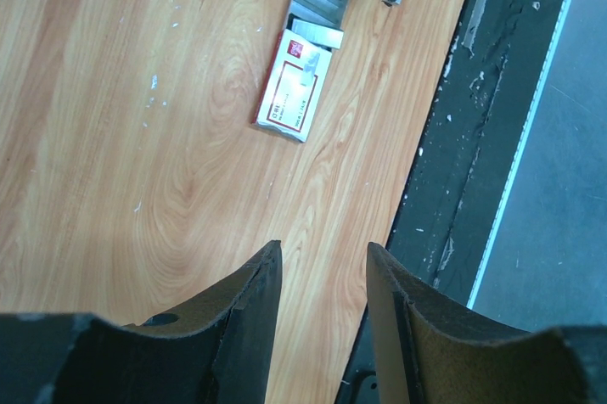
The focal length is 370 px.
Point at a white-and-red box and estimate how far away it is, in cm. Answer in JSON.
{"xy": [298, 70], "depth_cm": 25.5}
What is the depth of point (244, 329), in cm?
8.0
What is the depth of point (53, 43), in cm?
20.2
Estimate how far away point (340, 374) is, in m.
0.326
